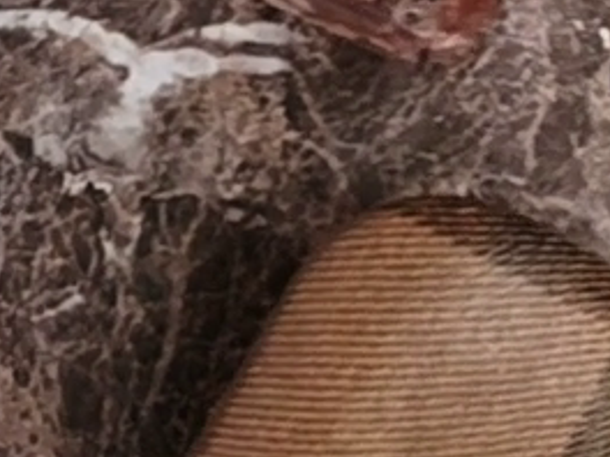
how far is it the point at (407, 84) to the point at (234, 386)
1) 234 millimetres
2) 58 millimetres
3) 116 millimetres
2
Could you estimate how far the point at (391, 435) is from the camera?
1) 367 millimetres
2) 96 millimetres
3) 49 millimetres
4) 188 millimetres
2
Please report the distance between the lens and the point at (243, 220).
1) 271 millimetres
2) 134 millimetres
2
